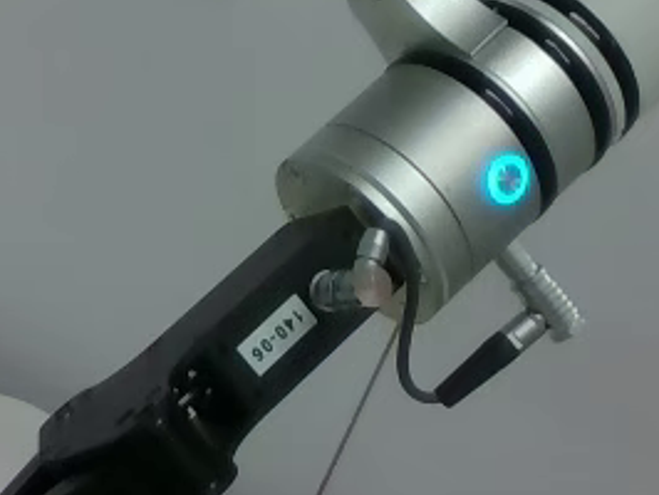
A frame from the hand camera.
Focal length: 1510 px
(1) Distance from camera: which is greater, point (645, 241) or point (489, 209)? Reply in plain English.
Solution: Point (645, 241).
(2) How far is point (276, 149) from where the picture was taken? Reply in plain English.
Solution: Looks like 0.913 meters.
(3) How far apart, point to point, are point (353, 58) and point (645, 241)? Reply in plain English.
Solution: The distance is about 0.195 meters.
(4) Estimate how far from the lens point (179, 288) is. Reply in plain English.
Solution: Around 0.926 meters.
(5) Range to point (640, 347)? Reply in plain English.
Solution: Point (640, 347) sits about 0.876 meters away.
